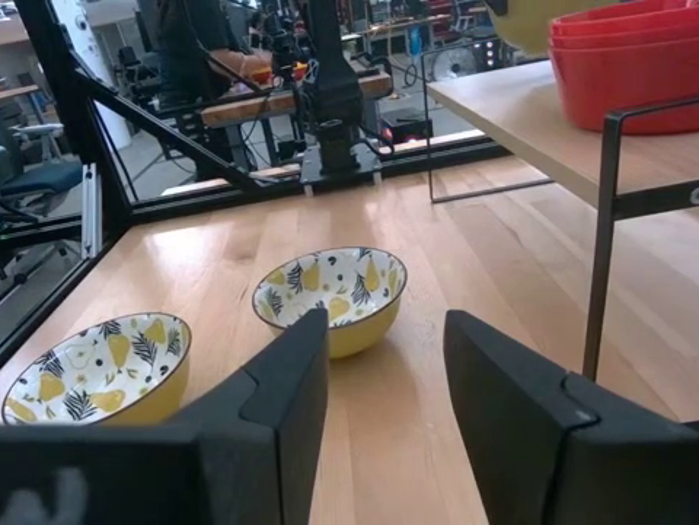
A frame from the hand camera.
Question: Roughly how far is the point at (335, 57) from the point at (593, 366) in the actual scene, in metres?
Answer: 0.545 metres.

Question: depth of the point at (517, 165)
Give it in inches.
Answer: 26.8 inches.

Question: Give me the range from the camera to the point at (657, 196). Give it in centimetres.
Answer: 19.2 centimetres.

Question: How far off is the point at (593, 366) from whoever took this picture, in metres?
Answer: 0.235 metres.

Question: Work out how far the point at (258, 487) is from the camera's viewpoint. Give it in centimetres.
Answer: 5.0 centimetres.

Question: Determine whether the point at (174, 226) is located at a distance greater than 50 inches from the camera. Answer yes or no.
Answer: No.

